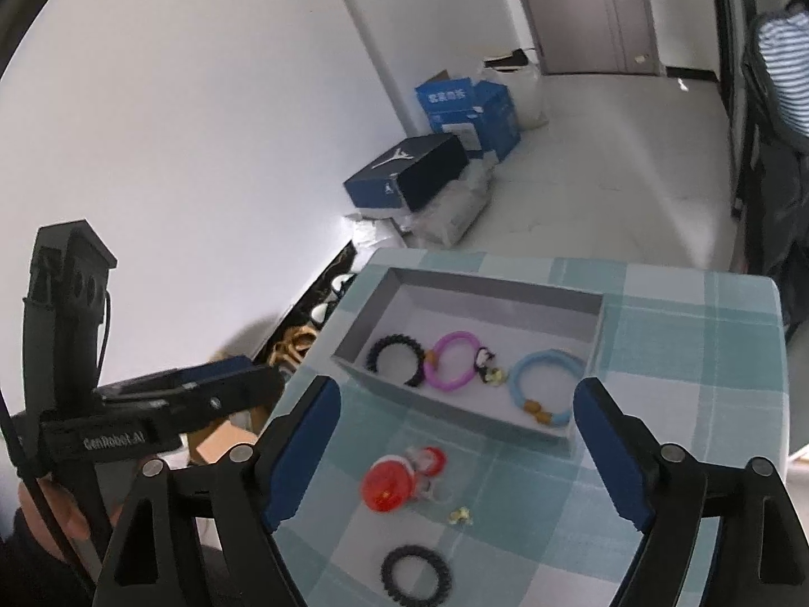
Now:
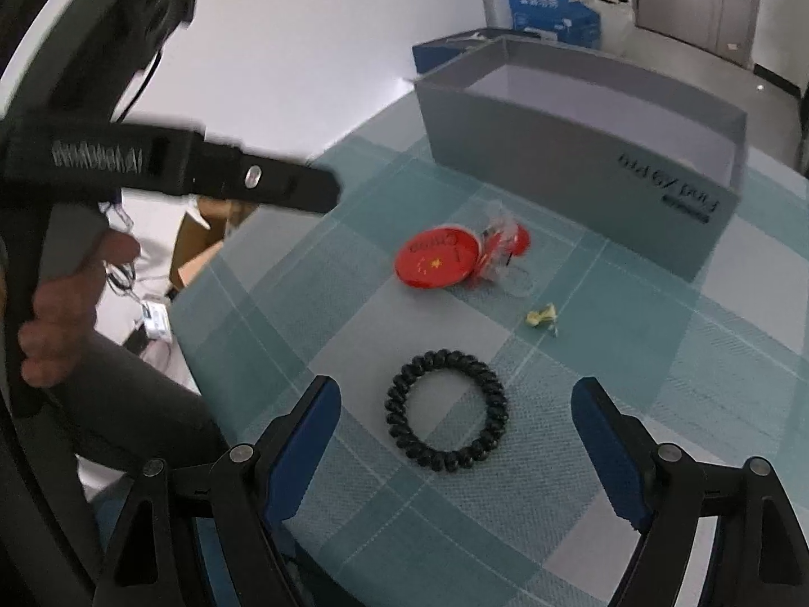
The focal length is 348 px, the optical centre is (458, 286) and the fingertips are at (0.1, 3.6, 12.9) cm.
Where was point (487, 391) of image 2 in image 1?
[435, 566]
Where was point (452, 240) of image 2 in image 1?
[393, 473]
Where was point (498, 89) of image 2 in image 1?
[400, 313]
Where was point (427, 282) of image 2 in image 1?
[384, 506]
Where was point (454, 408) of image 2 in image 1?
[420, 576]
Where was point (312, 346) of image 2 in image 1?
[326, 554]
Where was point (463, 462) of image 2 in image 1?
[432, 605]
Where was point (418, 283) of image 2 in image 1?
[378, 507]
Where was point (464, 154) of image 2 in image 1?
[389, 388]
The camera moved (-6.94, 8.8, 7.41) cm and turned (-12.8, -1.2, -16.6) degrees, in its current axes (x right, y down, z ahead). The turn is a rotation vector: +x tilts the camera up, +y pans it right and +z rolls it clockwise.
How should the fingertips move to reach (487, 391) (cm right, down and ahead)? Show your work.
Match in image 1: (435, 566)
Lens distortion: too large to triangulate
Depth by eye: about 13.7 cm
Right of the camera: about 1.2 cm
Down from the camera: about 4.3 cm
Offset = (right, down, depth) - fingertips = (1.2, 4.3, 13.7) - (0.1, 3.6, 12.9) = (1.1, 0.7, 0.8) cm
Between the fingers? maybe
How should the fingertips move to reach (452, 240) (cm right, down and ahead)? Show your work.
Match in image 1: (393, 473)
Lens distortion: too large to triangulate
Depth by eye: about 17.2 cm
Right of the camera = (x - centre x) * depth / focal length = (452 - 458) * 17.2 / 348 = -0.3 cm
Down from the camera = (y - centre y) * depth / focal length = (240 - 286) * 17.2 / 348 = -2.3 cm
Offset = (right, down, depth) - fingertips = (-0.3, -2.3, 17.2) - (0.1, 3.6, 12.9) = (-0.4, -5.9, 4.3) cm
Between the fingers? no
